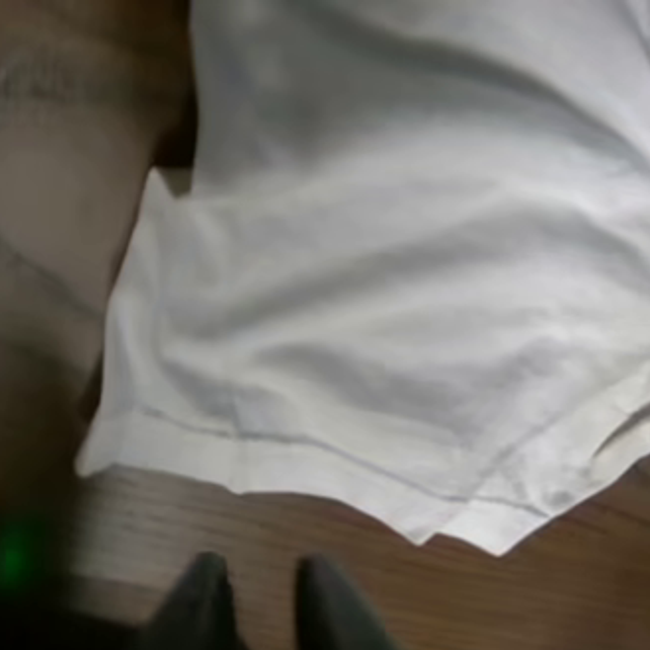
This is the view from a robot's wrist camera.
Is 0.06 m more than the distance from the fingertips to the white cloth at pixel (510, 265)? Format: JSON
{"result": false}
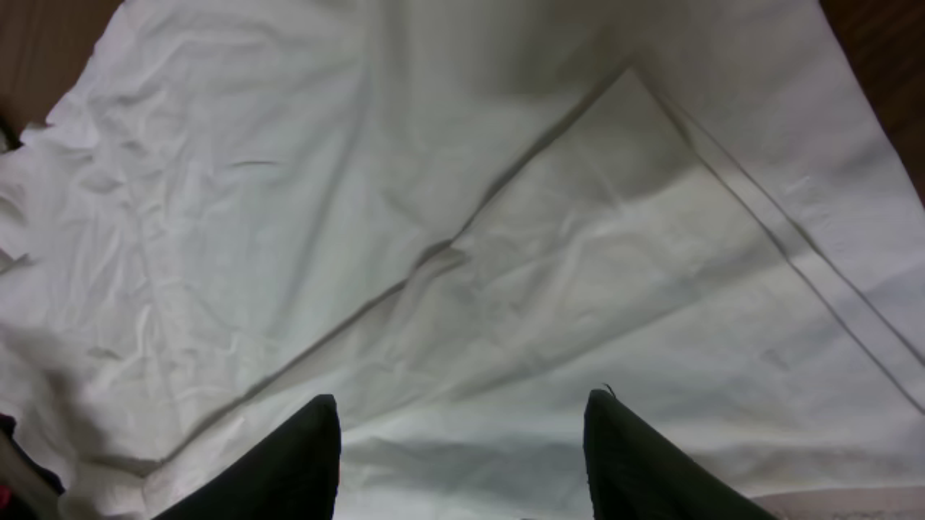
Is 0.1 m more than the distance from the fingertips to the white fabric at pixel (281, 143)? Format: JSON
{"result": false}
